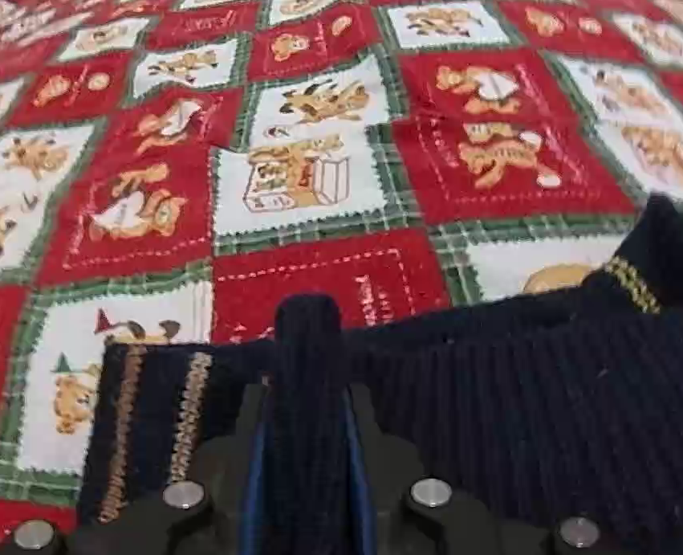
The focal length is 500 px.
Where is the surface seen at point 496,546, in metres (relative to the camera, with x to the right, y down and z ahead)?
(0.024, 0.040, 0.064)

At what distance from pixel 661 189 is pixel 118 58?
0.39 m

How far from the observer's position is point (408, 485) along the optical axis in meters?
0.08

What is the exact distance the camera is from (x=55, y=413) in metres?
0.14

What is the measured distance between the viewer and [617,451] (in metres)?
0.10

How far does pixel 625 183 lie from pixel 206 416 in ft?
0.65

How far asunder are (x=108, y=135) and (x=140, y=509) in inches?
10.03

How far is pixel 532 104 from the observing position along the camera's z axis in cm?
23.9

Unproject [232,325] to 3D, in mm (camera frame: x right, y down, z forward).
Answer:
(-38, 17, 168)

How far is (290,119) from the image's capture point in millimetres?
251

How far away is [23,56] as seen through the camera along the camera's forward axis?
0.39m

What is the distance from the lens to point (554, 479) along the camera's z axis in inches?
3.75

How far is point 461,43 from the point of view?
290mm

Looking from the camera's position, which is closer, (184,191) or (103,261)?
(103,261)

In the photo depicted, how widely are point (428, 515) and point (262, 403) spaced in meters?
0.05

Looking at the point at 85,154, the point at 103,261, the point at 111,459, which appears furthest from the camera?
the point at 85,154

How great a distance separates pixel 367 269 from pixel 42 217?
16.9cm

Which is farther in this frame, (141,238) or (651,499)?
(141,238)

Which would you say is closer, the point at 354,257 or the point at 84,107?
the point at 354,257

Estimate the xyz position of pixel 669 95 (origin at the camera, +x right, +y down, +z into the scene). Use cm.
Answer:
(21.5, -11.6, 25.1)

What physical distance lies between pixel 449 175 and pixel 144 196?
14.2cm

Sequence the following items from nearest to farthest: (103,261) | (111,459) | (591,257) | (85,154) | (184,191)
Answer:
(111,459) < (591,257) < (103,261) < (184,191) < (85,154)

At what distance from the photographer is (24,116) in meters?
0.30
